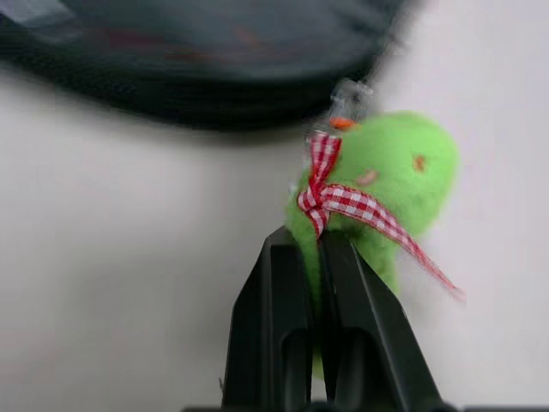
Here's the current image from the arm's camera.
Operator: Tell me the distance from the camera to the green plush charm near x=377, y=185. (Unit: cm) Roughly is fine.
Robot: 9 centimeters
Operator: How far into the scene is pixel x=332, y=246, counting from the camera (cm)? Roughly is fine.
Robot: 7 centimeters
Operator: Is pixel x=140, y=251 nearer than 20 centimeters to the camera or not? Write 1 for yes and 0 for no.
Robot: 1
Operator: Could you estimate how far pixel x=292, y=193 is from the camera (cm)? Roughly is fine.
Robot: 9 centimeters
